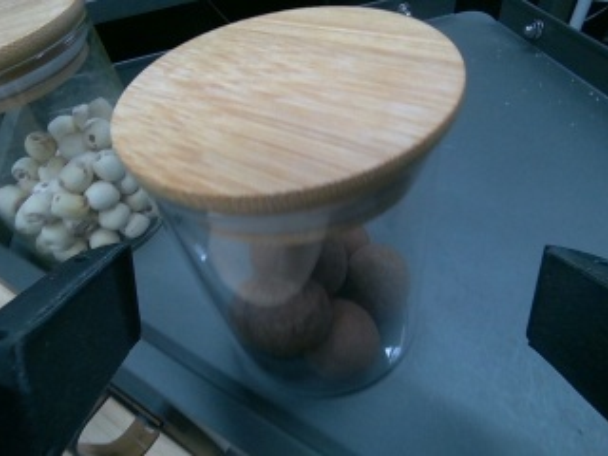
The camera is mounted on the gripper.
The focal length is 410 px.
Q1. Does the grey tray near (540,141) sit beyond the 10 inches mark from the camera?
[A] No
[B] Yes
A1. A

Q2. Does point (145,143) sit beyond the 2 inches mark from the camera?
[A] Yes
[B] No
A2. A

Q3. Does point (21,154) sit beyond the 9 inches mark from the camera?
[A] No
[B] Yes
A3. A

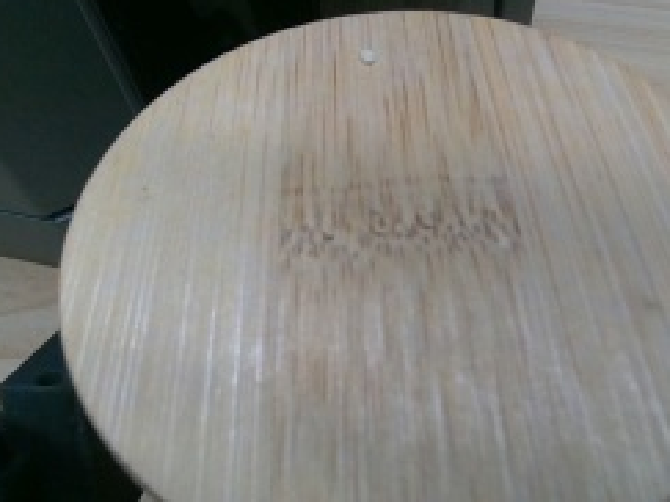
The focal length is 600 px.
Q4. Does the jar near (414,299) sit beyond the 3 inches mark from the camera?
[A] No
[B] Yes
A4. A

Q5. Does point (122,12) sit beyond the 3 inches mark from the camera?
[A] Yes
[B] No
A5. A

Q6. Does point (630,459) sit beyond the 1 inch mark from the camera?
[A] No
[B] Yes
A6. B

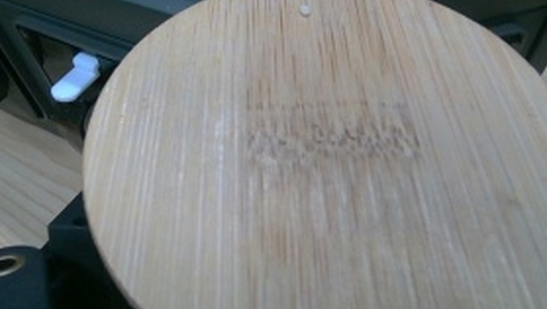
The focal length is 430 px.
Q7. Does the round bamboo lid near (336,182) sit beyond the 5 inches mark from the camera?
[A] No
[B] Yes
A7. A

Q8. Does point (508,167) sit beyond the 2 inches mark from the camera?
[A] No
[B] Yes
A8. B

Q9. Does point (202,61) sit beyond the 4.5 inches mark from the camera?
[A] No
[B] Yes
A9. A

